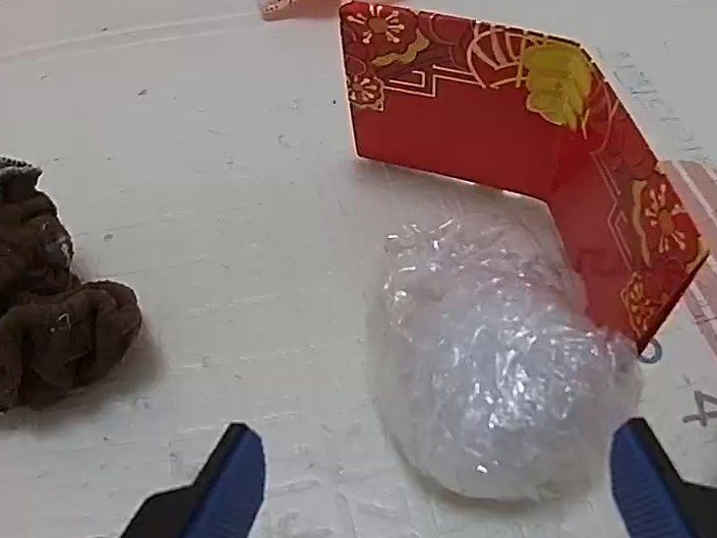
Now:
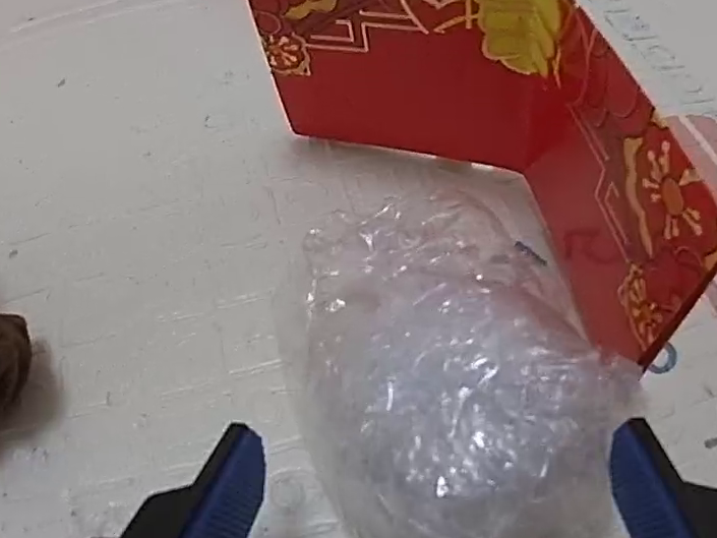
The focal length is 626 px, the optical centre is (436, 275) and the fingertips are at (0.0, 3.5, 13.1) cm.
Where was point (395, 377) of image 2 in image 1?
[459, 344]
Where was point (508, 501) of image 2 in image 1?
[538, 436]
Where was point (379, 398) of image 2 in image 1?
[448, 358]
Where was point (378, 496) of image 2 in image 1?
[444, 430]
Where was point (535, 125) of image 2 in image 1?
[560, 165]
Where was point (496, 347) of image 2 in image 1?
[535, 323]
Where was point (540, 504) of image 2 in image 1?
[562, 437]
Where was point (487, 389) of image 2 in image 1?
[527, 352]
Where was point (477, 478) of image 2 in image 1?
[518, 416]
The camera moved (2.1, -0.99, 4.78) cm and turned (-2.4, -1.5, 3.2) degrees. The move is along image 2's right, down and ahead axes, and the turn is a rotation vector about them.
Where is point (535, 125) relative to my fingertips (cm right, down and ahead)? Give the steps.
In image 1: (560, 165)
Lens distortion: small
Without the rotation = (560, 165) rotated by (2.4, 1.5, -3.2) degrees = (571, 130)
Disparity in x = 571 - 535 = 36 px
Pixels from centre = 571 - 436 = 135 px
Depth = (focal length · move right - pixels from centre · move ahead) / disparity = (626 · 2.1 - 135 · 4.78) / 36 = (1314.6 - 645.3) / 36 = 669.3 / 36 = 18.6 cm
Right of the camera = (x - centre x) · depth / focal length = (535 - 436) · 18.6 / 626 = 2.9 cm
Down from the camera = (y - centre y) · depth / focal length = (125 - 275) · 18.6 / 626 = -4.5 cm
Offset = (right, down, depth) - fingertips = (2.9, -4.5, 18.6) - (0.0, 3.5, 13.1) = (2.9, -8.0, 5.5) cm
Between the fingers? no
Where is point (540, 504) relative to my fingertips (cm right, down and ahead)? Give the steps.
In image 1: (562, 437)
Lens distortion: significant, but it mostly cancels in the depth
Without the rotation = (562, 437) rotated by (2.4, 1.5, -3.2) degrees = (586, 402)
Disparity in y = 402 - 504 = -102 px
Pixels from centre = 402 - 275 = 127 px
Depth = (focal length · move down - pixels from centre · move ahead) / disparity = (626 · (-0.99) - 127 · 4.78) / (-102) = (-619.74 - 607.06) / (-102) = -1226.8 / (-102) = 12.0 cm
Right of the camera ≈ 2.1 cm
Down from the camera ≈ 4.7 cm
Offset = (right, down, depth) - fingertips = (2.1, 4.7, 12.0) - (0.0, 3.5, 13.1) = (2.1, 1.2, -1.1) cm
Between the fingers? maybe
